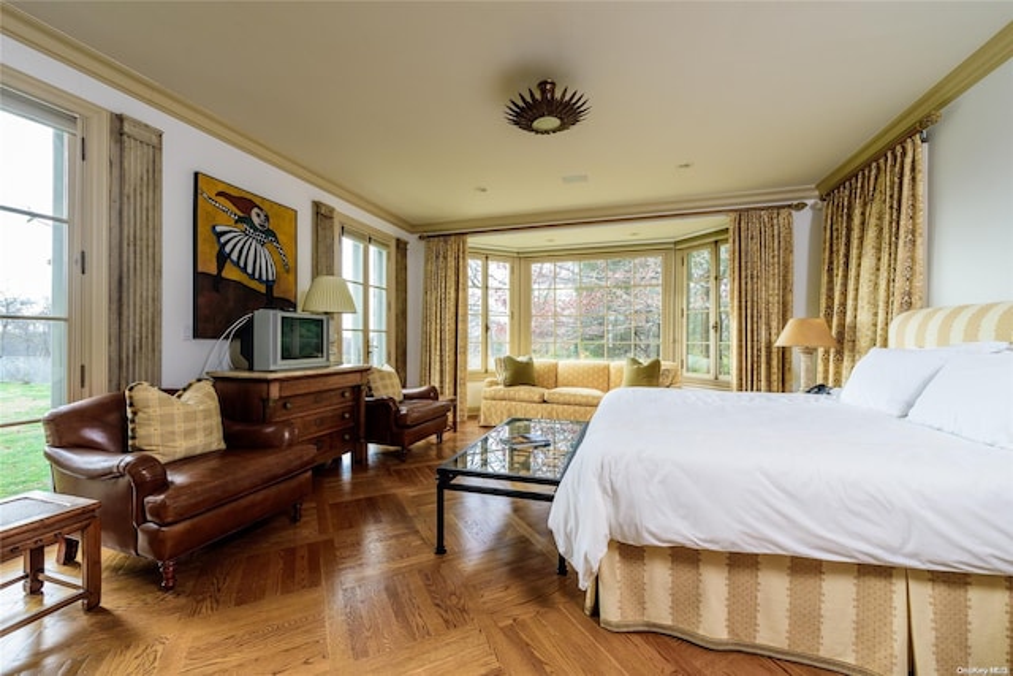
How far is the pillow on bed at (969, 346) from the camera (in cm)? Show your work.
Endpoints: (937, 347), (1012, 346)
Physical span ≈ 33.1 cm
Apparent span = sqrt((1012 - 937)^2 + (347 - 346)^2) = 75 px
Focal length ≈ 420 px
Depth = focal length * physical span / apparent span = 420 * 33.1 / 75 = 185.4 cm
